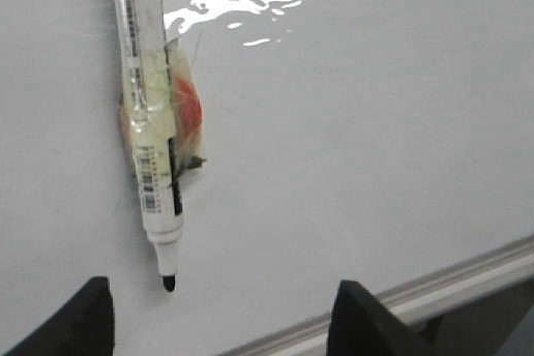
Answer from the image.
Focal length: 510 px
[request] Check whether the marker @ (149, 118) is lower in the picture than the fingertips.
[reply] no
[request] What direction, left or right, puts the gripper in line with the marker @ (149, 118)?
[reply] left
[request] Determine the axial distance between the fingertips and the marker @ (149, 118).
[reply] 8.0 centimeters
